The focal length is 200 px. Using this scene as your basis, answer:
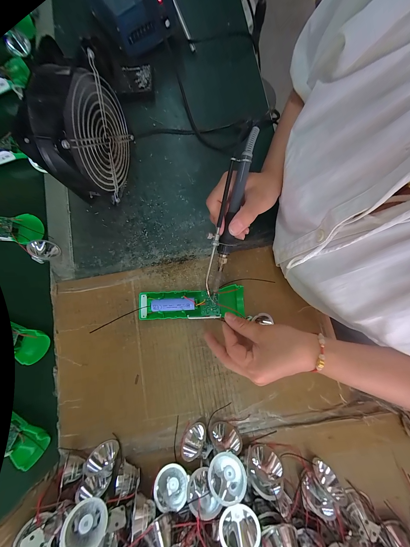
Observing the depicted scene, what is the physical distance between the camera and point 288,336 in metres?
0.226

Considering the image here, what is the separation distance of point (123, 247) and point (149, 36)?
1.113 ft

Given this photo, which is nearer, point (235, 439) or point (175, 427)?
point (235, 439)

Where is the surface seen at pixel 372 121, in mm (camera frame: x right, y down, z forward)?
(135, -123, 163)

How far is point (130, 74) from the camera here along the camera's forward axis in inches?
13.24

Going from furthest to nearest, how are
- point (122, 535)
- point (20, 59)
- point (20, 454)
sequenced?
point (20, 59) > point (20, 454) > point (122, 535)

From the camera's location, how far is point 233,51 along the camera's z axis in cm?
40.5

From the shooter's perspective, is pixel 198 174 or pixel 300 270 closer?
pixel 300 270

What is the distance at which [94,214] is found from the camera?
0.340 m

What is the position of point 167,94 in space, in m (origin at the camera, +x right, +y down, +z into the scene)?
(-0.069, -0.323, 0.363)

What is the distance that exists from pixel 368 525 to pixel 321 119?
17.84 inches

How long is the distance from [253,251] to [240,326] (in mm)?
135

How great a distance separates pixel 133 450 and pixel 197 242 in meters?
0.324

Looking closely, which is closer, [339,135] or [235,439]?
[339,135]

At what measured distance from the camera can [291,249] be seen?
262 mm

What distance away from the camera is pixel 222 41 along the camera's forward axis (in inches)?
14.58

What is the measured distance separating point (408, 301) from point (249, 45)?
1.916ft

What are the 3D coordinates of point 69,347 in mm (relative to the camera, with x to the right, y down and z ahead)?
(-209, 115, 303)

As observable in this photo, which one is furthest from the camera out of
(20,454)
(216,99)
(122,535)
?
(216,99)

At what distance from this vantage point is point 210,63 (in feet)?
1.253

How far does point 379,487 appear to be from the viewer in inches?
9.89

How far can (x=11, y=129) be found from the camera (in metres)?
0.392

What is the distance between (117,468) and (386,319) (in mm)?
374
